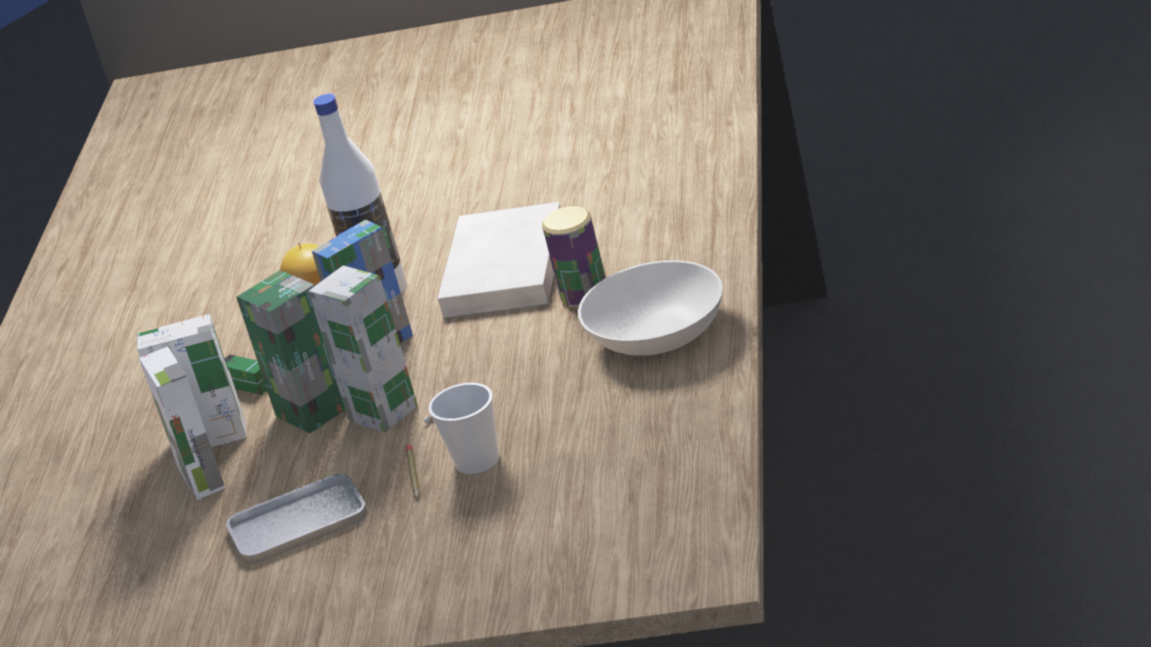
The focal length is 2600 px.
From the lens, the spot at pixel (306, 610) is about 3.00 m away.
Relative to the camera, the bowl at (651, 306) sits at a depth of 3.39 m.
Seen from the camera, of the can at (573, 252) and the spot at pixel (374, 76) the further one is the spot at pixel (374, 76).
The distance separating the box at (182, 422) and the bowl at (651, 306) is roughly 0.63 m.
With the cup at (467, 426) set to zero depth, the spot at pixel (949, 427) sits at 1.04 m.
